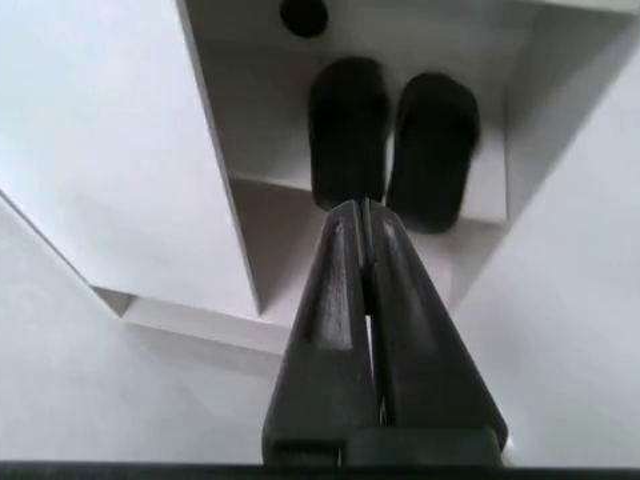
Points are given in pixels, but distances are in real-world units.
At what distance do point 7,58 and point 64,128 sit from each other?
0.072 metres

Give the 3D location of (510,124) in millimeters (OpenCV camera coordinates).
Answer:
(206, -126, 470)

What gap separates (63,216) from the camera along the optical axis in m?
0.561

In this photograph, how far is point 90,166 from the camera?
45.4 cm

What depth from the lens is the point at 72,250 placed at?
635 millimetres

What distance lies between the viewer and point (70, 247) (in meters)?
0.633

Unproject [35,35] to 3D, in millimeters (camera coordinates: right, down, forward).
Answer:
(-213, -154, 330)

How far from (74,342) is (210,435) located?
0.932 feet

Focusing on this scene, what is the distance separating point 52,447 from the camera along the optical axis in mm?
637

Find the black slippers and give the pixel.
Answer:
(350, 127)

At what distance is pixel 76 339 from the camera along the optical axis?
0.720 meters

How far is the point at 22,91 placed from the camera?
38.4cm

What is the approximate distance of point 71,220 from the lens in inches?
22.17
